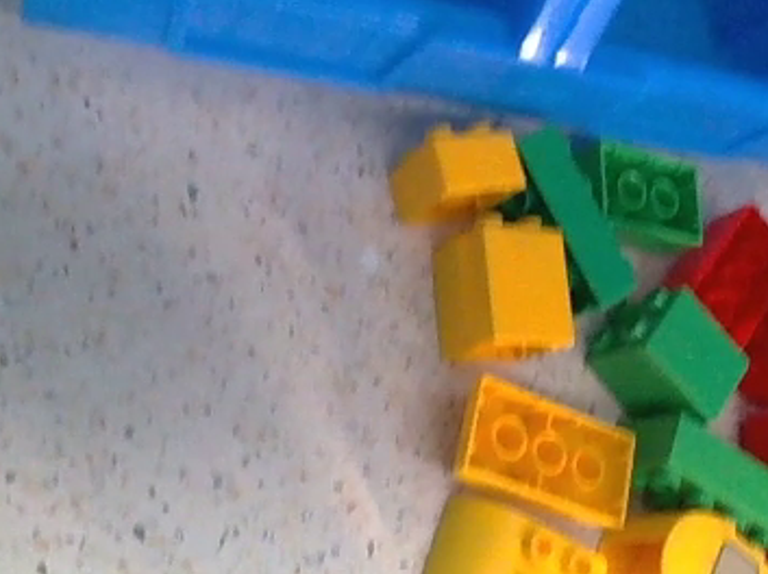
- For a 2 inches opening, is the yellow brick near (455, 177) narrow enough? Return JSON.
- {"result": true}
- Looking at this picture, how long is the yellow brick near (455, 177)? In inches, please. Return JSON.
- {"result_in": 1.7}
- Please tell me the depth of the green brick near (662, 355) as seen from the camera. In inches, please. Return JSON.
- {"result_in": 11.3}
- Camera distance of the yellow lego near (499, 562)? In inches, please. Return JSON.
- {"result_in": 10.3}
